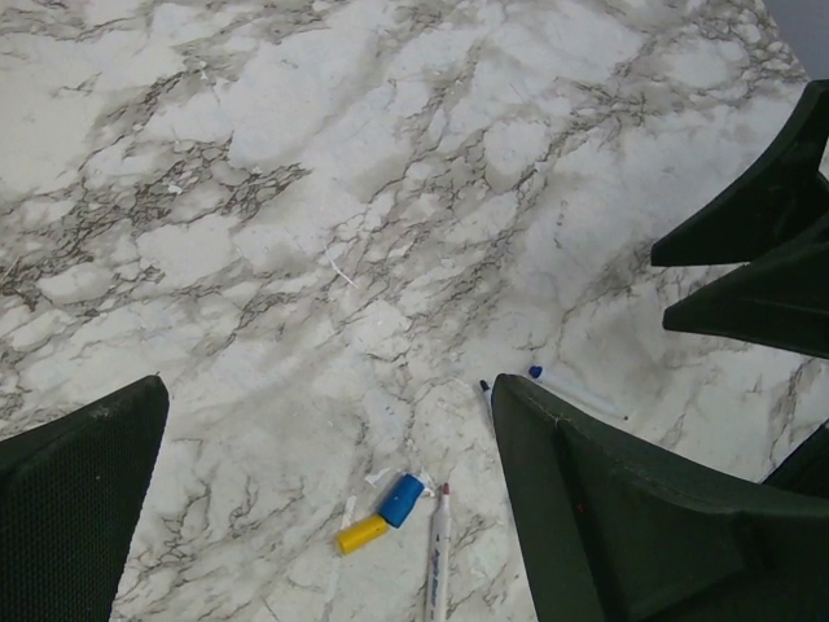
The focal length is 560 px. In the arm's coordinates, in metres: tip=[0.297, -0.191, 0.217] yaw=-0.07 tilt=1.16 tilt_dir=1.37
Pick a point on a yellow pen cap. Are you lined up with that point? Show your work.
Yellow pen cap: at (364, 531)
Where the gripper would land if lowered straight down: (244, 432)
Gap right in the image ≈ 0.073 m
Gap up in the image ≈ -0.058 m
Image right, in the arm's axes = (cos(yaw), sin(yaw)) = (cos(-0.07), sin(-0.07)) = (0.998, -0.070)
Image up, in the arm's axes = (-sin(yaw), cos(yaw)) = (0.070, 0.998)
Move = gap right × image right + gap up × image up = 0.073 × (0.998, -0.070) + (-0.058) × (0.070, 0.998) = (0.069, -0.063) m
Goal = tip + move = (0.297, -0.191) + (0.069, -0.063) = (0.366, -0.254) m
Length of the move = √(0.069² + (-0.063)²) = 0.093 m
Lined up (within 0.02 m)? 0.093 ≥ 0.02, so no
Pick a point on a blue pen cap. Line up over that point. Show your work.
Blue pen cap: at (394, 511)
Where the gripper would land if lowered straight down: (244, 432)
Gap right in the image ≈ 0.090 m
Gap up in the image ≈ -0.047 m
Image right, in the arm's axes = (cos(yaw), sin(yaw)) = (cos(-0.07), sin(-0.07)) = (0.998, -0.070)
Image up, in the arm's axes = (-sin(yaw), cos(yaw)) = (0.070, 0.998)
Move = gap right × image right + gap up × image up = 0.090 × (0.998, -0.070) + (-0.047) × (0.070, 0.998) = (0.087, -0.053) m
Goal = tip + move = (0.297, -0.191) + (0.087, -0.053) = (0.384, -0.244) m
Length of the move = √(0.087² + (-0.053)²) = 0.102 m
Lined up before the move (within 0.02 m)? 0.102 ≥ 0.02, so no
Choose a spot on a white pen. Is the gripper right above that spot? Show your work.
White pen: at (441, 521)
Where the gripper would land if lowered straight down: (244, 432)
Gap right in the image ≈ 0.125 m
Gap up in the image ≈ -0.054 m
Image right, in the arm's axes = (cos(yaw), sin(yaw)) = (cos(-0.07), sin(-0.07)) = (0.998, -0.070)
Image up, in the arm's axes = (-sin(yaw), cos(yaw)) = (0.070, 0.998)
Move = gap right × image right + gap up × image up = 0.125 × (0.998, -0.070) + (-0.054) × (0.070, 0.998) = (0.121, -0.063) m
Goal = tip + move = (0.297, -0.191) + (0.121, -0.063) = (0.418, -0.254) m
Length of the move = √(0.121² + (-0.063)²) = 0.136 m
Lined up (within 0.02 m)? 0.136 ≥ 0.02, so no
